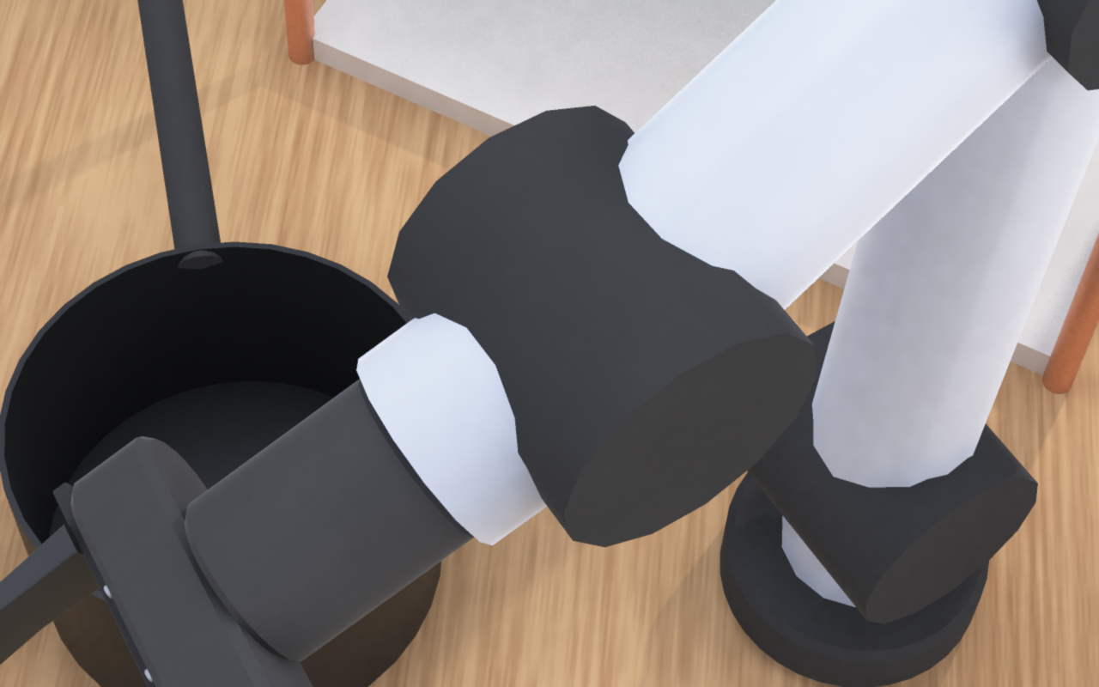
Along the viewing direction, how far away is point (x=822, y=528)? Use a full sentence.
The range from the camera to point (x=822, y=528) is 40.0 inches.
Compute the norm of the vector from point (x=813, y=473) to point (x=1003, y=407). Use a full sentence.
Measured point to point, point (x=813, y=473) and point (x=1003, y=407) are 8.4 inches apart.
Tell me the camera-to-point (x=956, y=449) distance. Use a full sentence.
Looking through the camera, point (x=956, y=449) is about 38.3 inches away.
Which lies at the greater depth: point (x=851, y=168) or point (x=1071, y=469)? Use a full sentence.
Checking point (x=851, y=168) against point (x=1071, y=469), the farther from the camera turns out to be point (x=1071, y=469).
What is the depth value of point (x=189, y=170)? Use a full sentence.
Point (x=189, y=170) lies at roughly 43.3 inches from the camera.
